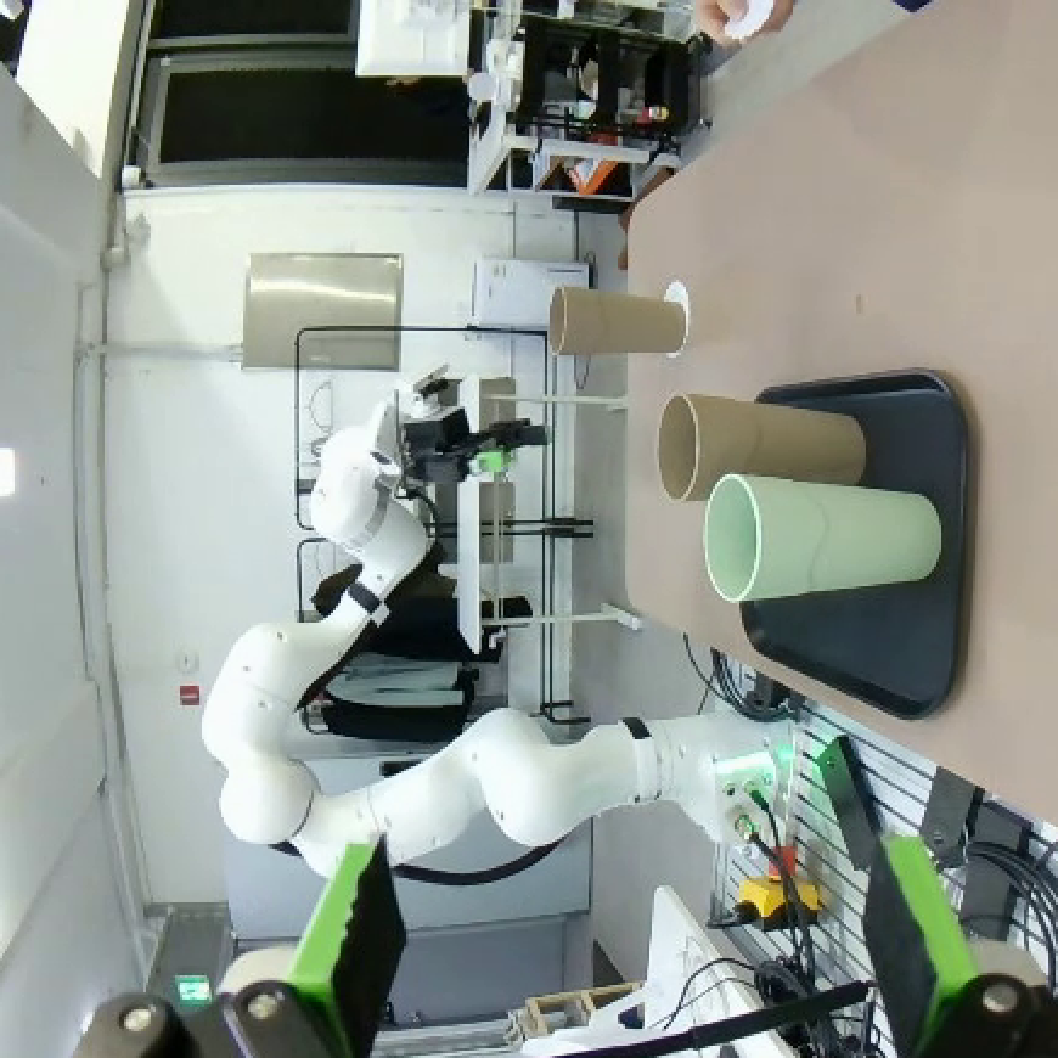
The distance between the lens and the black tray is 0.693 m.
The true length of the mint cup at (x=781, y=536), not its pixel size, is 0.176 m.
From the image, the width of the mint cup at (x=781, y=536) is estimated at 0.072 m.
